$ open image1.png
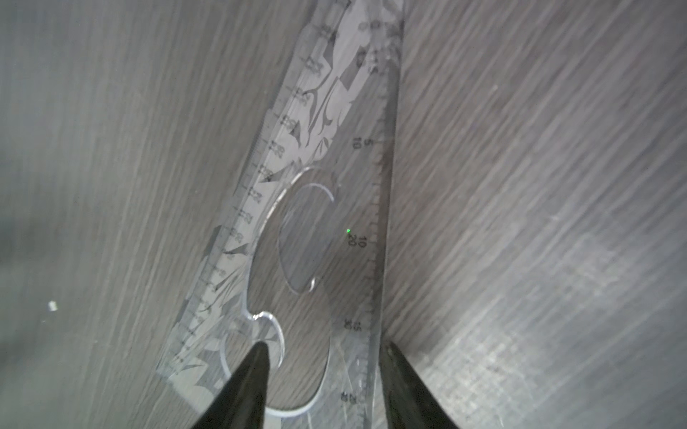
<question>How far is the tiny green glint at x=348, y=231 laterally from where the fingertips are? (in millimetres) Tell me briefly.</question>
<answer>5 mm right to line up with the tiny green glint at x=348, y=231.</answer>
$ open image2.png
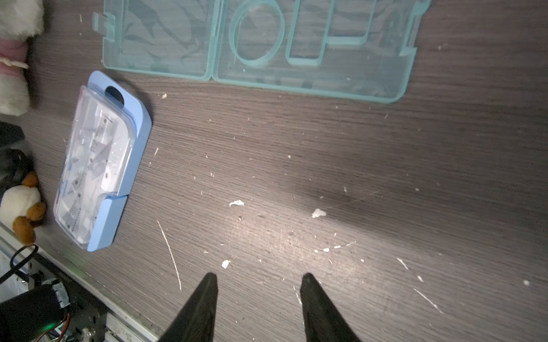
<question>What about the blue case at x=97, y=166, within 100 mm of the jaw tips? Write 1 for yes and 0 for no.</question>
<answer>0</answer>
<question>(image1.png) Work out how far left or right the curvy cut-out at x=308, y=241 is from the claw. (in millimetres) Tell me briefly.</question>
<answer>11 mm left or so.</answer>
